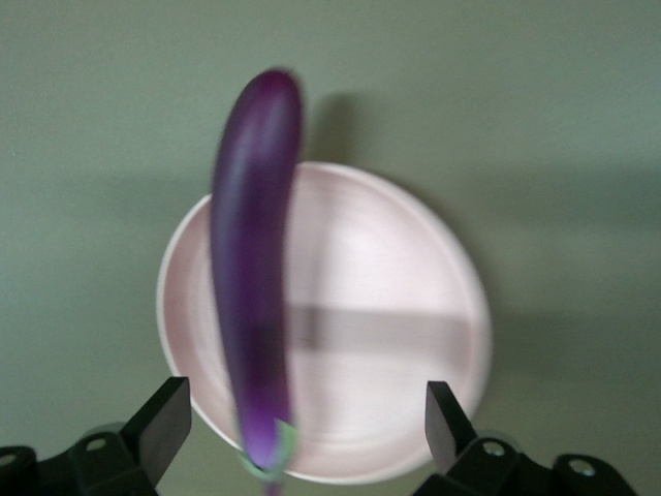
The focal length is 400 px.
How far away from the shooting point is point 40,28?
266 mm

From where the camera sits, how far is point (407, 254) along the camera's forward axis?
0.737 ft

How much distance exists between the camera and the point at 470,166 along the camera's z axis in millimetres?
219

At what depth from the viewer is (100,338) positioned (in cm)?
31.3

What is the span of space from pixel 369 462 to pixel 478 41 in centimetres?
25.0

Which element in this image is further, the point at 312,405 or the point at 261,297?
the point at 312,405

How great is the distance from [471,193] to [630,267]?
0.091 metres

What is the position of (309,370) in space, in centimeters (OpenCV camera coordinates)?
(-1.6, 7.7, 26.2)

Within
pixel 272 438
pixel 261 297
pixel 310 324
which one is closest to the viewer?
pixel 261 297

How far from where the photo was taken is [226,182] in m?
0.187

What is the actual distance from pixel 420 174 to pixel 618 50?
0.356 ft

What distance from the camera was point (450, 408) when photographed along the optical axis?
0.419ft

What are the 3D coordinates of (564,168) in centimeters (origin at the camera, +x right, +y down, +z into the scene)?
(12.1, -4.4, 20.8)

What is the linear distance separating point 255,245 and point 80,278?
0.617 feet

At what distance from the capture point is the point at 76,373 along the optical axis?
1.073 ft

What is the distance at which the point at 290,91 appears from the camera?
0.596ft

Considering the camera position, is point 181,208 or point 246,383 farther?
point 181,208

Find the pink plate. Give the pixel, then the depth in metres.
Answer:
(403, 311), 0.237 metres
